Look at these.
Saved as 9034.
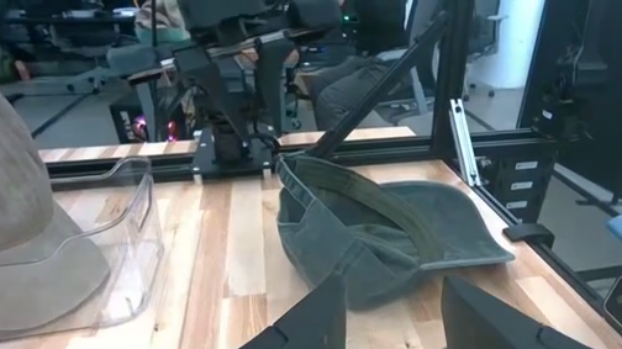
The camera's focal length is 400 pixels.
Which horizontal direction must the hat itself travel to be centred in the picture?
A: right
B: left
B
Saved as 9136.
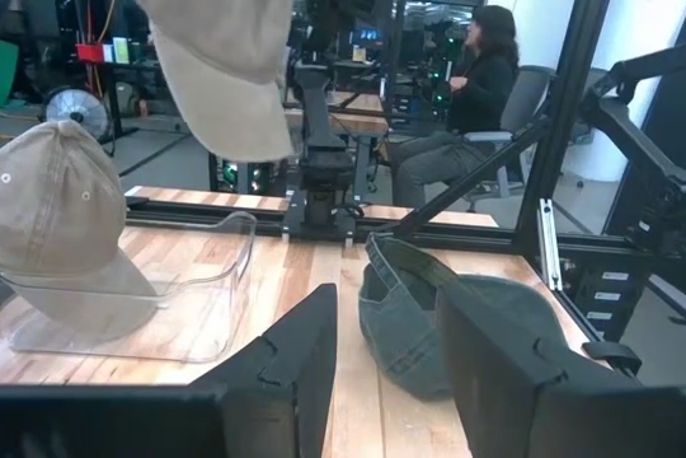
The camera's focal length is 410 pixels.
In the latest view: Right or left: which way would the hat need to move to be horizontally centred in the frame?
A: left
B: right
B
